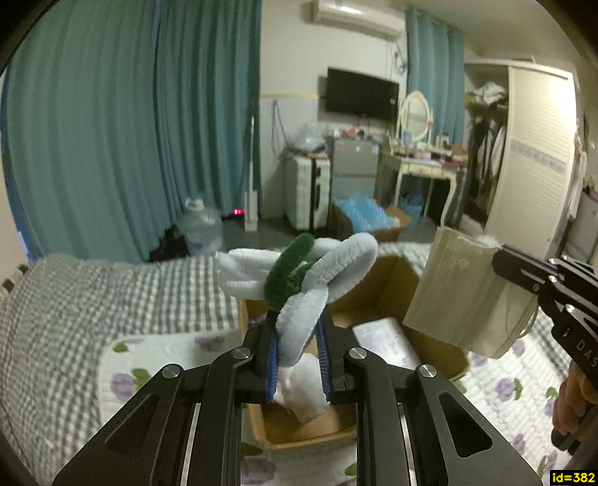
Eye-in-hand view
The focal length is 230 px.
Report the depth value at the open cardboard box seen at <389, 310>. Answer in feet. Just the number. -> 1.1
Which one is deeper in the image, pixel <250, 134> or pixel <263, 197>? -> pixel <263, 197>
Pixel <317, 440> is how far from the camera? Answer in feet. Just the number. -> 0.4
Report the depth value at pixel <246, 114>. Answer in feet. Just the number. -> 5.7
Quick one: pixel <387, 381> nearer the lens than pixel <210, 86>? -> yes
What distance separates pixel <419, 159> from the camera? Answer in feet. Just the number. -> 5.8
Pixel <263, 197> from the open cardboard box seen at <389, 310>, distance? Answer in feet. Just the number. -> 6.3
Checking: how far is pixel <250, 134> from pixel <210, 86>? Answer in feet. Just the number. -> 2.0
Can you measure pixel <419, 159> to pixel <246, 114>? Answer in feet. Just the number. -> 5.3
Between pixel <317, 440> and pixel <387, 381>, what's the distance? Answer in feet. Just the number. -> 0.4
